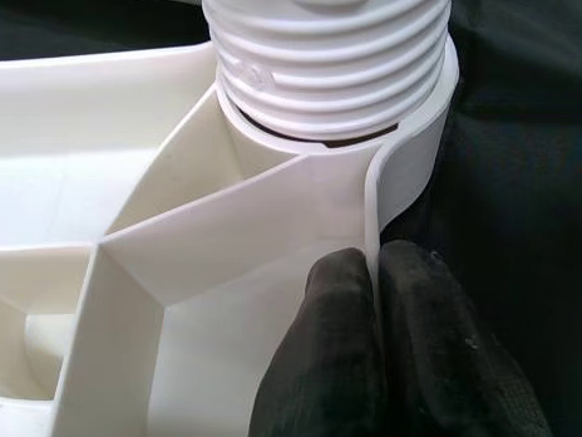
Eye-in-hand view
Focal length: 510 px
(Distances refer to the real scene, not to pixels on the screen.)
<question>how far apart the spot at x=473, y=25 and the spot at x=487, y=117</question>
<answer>41 millimeters.</answer>
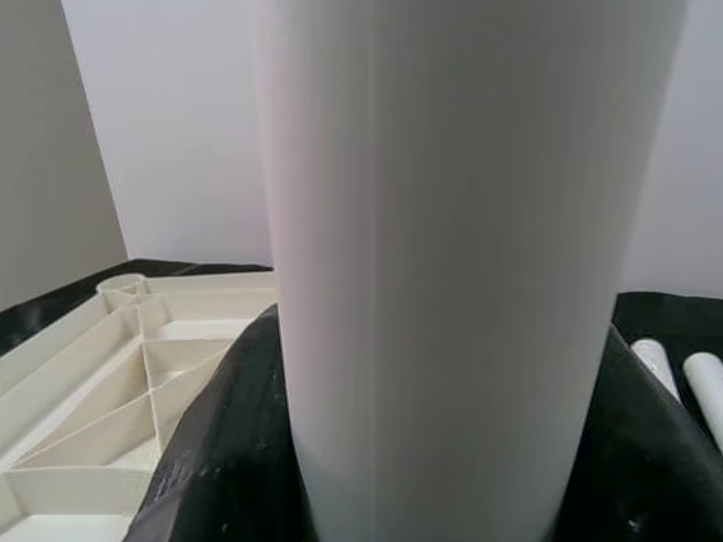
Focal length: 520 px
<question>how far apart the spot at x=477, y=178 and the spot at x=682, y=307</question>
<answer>526 millimeters.</answer>
